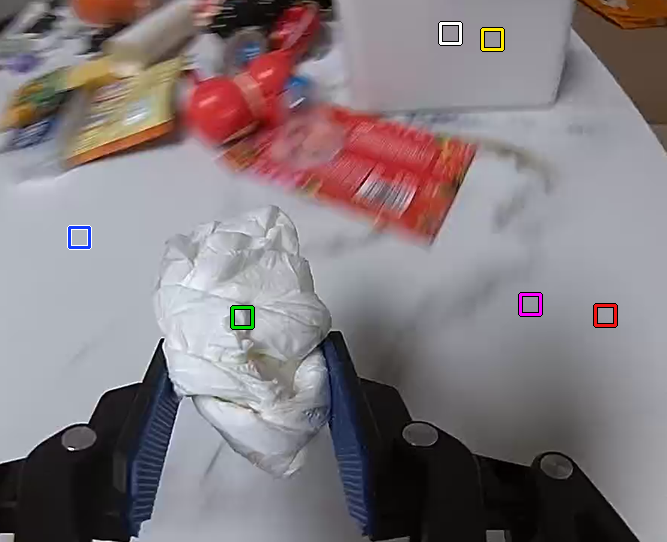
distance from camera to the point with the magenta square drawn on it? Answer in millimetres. Around 229 millimetres.
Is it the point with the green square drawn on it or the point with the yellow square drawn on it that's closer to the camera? The point with the green square drawn on it.
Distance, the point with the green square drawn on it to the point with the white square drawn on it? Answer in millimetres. Around 241 millimetres.
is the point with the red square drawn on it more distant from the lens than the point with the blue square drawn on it No.
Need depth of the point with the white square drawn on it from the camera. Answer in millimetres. Around 258 millimetres.
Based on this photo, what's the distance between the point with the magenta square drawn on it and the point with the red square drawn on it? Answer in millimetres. Around 46 millimetres.
